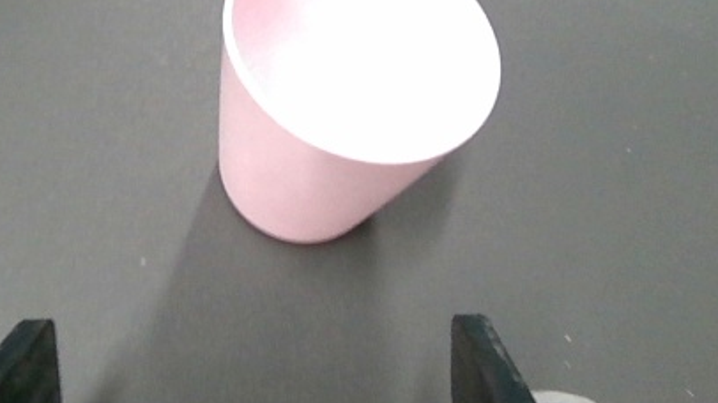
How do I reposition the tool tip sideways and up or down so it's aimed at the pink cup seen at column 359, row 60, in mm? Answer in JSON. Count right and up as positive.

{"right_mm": 30, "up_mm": 71}

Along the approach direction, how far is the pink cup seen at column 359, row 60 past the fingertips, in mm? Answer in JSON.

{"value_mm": 75}

